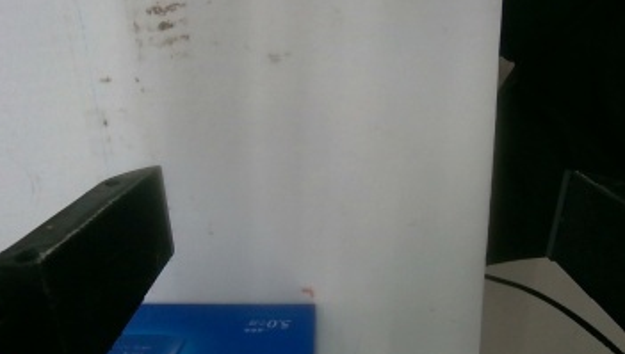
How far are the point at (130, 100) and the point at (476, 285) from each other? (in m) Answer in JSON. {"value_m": 0.308}
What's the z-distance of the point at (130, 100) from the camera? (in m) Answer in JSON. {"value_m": 0.288}
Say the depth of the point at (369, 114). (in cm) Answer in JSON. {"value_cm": 28.5}
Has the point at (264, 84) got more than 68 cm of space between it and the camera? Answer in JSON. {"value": false}
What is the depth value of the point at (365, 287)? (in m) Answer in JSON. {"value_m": 0.318}
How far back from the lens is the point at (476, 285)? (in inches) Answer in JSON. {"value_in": 12.4}
